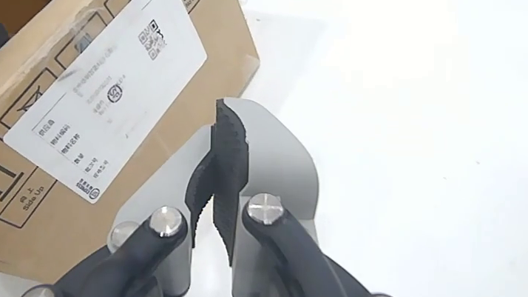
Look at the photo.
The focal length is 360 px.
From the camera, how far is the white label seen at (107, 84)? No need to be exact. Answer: Depth: 19 centimetres.
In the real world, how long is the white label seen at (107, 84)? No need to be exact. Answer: Roughly 13 centimetres at its longest.
